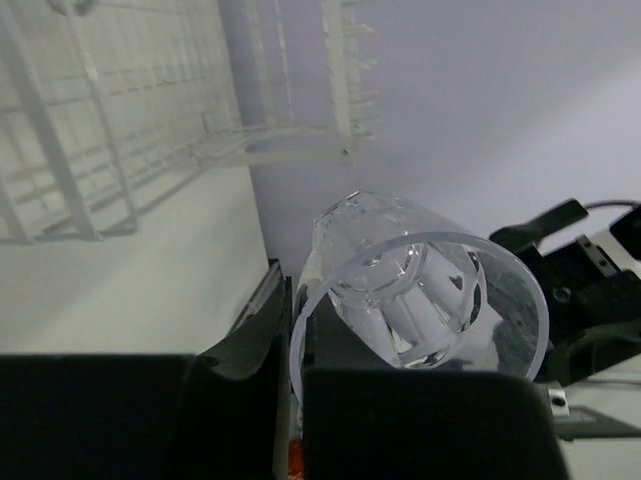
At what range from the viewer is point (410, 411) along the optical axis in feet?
0.103

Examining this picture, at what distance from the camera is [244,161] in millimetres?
458

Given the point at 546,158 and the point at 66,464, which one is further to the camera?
the point at 546,158

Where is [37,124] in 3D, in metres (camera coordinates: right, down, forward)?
(-0.162, -0.068, 0.223)

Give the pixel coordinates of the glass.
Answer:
(421, 290)

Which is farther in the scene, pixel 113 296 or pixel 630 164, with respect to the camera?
pixel 630 164

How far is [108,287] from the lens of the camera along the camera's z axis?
0.402 m

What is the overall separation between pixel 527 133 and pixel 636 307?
1.573 feet

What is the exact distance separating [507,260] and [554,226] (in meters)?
0.245

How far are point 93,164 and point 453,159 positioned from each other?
0.601 meters

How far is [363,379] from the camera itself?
3.3 cm

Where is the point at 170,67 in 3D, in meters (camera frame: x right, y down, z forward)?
(-0.199, -0.236, 0.523)

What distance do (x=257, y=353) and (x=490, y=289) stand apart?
0.341 feet

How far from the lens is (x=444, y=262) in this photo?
0.559 feet

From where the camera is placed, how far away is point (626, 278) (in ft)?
1.060

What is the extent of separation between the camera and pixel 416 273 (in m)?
0.184

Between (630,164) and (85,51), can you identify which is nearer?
(85,51)

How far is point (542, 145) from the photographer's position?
0.707 meters
